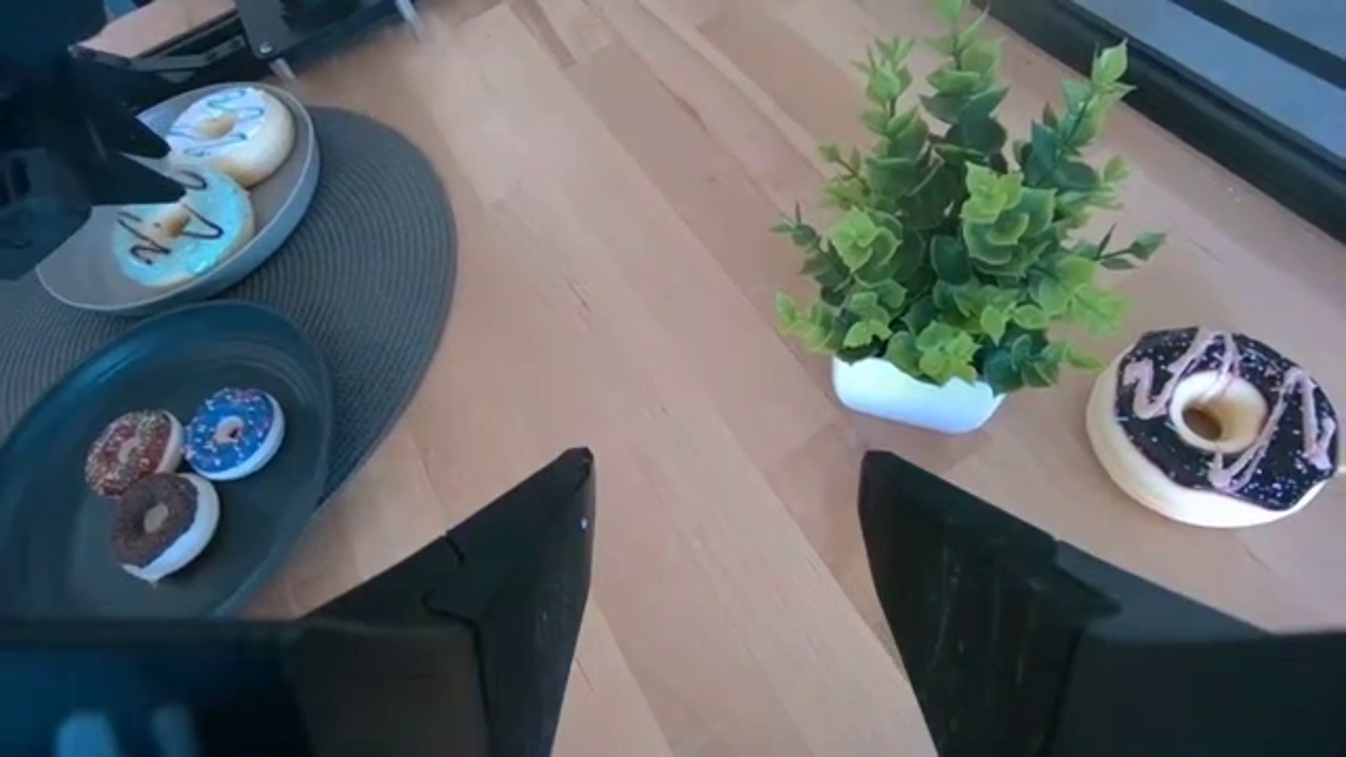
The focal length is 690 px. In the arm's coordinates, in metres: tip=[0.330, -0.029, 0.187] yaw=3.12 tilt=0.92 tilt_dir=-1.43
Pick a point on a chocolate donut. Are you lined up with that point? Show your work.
Chocolate donut: pixel (1218, 423)
Spot straight below the gripper: (797, 667)
Gap right in the picture ≈ 0.172 m
Gap up in the picture ≈ 0.083 m
Picture right, in the arm's axes = (cos(yaw), sin(yaw)) = (cos(3.12), sin(3.12)) = (-1.000, 0.022)
Picture up, in the arm's axes = (-sin(yaw), cos(yaw)) = (-0.022, -1.000)
Move = gap right * picture right + gap up * picture up = 0.172 * (-1.000, 0.022) + 0.083 * (-0.022, -1.000) = (-0.174, -0.079) m
Target = tip + move = (0.330, -0.029) + (-0.174, -0.079) = (0.156, -0.108) m
Distance to move = sqrt((-0.174)^2 + (-0.079)^2) = 0.191 m
Lined up (within 0.02 m)? 0.191 >= 0.02, so no
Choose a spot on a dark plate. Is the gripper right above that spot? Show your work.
Dark plate: pixel (85, 379)
Spot straight below the gripper: (797, 667)
Gap right in the picture ≈ -0.369 m
Gap up in the picture ≈ 0.145 m
Picture right, in the arm's axes = (cos(yaw), sin(yaw)) = (cos(3.12), sin(3.12)) = (-1.000, 0.022)
Picture up, in the arm's axes = (-sin(yaw), cos(yaw)) = (-0.022, -1.000)
Move = gap right * picture right + gap up * picture up = -0.369 * (-1.000, 0.022) + 0.145 * (-0.022, -1.000) = (0.366, -0.153) m
Target = tip + move = (0.330, -0.029) + (0.366, -0.153) = (0.696, -0.182) m
Distance to move = sqrt(0.366^2 + (-0.153)^2) = 0.397 m
Lined up (within 0.02 m)? 0.397 >= 0.02, so no
